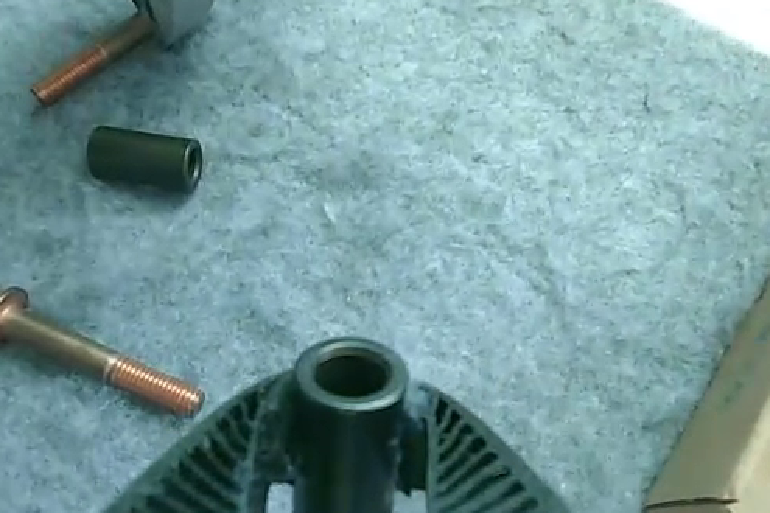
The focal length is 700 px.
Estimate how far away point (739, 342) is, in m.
0.227
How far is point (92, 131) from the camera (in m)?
0.237
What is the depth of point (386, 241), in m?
0.242
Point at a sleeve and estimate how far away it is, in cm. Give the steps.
Location: (346, 434)
Endpoints: (285, 446), (405, 446)
Apparent span = 405 − 285 = 120 px
Physical span ≈ 2.0 cm
Distance from the camera = focal length × physical span / apparent span = 700 × 2.0 / 120 = 11.7 cm
